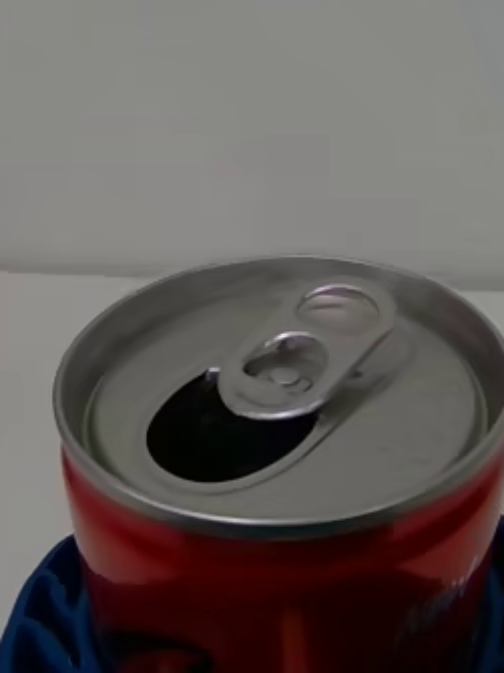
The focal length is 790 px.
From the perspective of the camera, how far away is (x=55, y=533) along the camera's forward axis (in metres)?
0.22

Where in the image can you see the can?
(286,505)

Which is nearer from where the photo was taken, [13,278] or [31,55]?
[31,55]

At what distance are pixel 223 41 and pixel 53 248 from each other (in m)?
0.11

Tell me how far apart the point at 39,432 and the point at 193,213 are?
0.10 m

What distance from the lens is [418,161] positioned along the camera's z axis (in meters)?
0.27

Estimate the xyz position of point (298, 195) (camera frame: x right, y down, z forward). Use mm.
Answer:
(17, -51, 285)

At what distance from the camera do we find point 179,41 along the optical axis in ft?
0.83

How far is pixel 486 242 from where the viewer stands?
289 millimetres

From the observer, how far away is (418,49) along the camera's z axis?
0.24 metres

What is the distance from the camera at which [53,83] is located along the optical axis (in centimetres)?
26.7

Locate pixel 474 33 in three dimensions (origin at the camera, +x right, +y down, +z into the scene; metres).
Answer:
(0.070, -0.095, 0.238)

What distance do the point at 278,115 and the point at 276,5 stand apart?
0.124 ft

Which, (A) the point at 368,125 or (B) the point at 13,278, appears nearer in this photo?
(A) the point at 368,125

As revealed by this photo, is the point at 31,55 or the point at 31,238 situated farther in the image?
the point at 31,238

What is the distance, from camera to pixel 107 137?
0.28 m

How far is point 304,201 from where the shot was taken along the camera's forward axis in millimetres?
286
